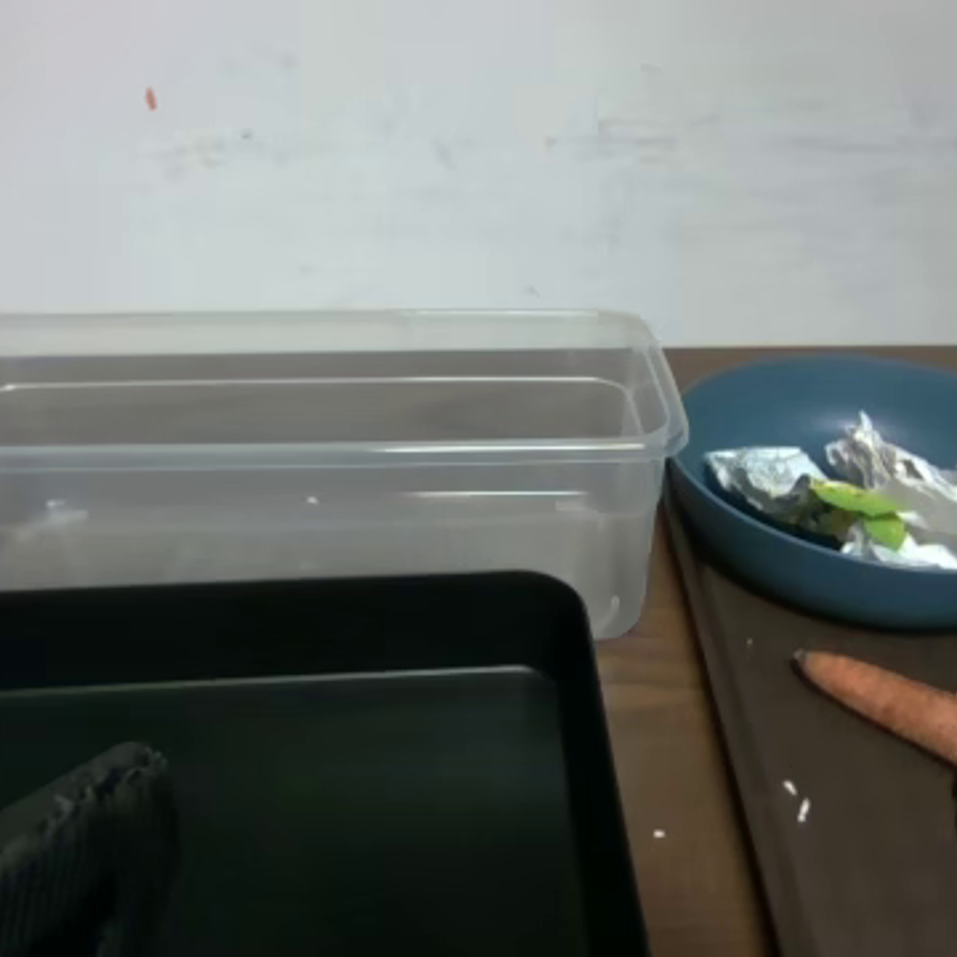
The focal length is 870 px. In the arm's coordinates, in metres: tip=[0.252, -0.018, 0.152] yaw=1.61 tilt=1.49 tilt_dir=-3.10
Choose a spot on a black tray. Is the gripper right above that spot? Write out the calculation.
Black tray: pixel (370, 713)
Going straight down, the gripper lands: below the picture
Offset right in the picture: about -0.064 m
Offset up in the picture: about 0.165 m
Picture right, in the arm's axes = (cos(yaw), sin(yaw)) = (cos(1.61), sin(1.61)) = (-0.039, 0.999)
Picture up, in the arm's axes = (-sin(yaw), cos(yaw)) = (-0.999, -0.039)
Move = offset right * picture right + offset up * picture up = -0.064 * (-0.039, 0.999) + 0.165 * (-0.999, -0.039) = (-0.162, -0.070) m
New position = tip + move = (0.252, -0.018) + (-0.162, -0.070) = (0.090, -0.088) m
Length of the move = sqrt((-0.162)^2 + (-0.070)^2) = 0.176 m
Lined up (within 0.02 m)? 0.176 >= 0.02, so no
